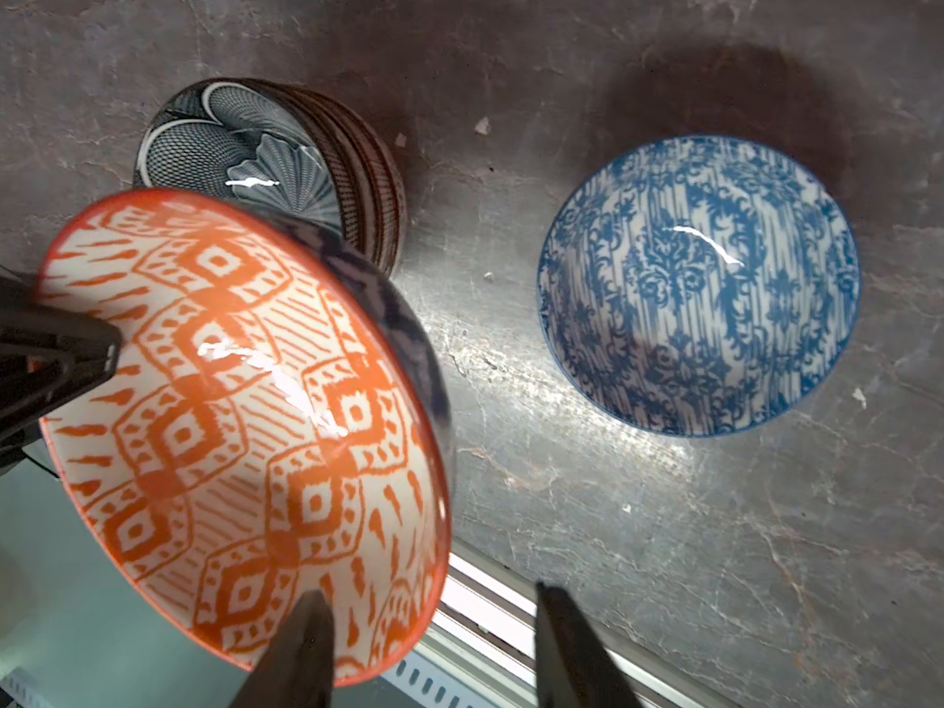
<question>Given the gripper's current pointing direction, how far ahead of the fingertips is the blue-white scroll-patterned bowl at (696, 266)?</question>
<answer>0.180 m.</answer>
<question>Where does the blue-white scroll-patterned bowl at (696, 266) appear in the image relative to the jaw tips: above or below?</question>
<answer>Above.</answer>
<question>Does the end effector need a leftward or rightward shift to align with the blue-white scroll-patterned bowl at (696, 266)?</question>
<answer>Right.</answer>
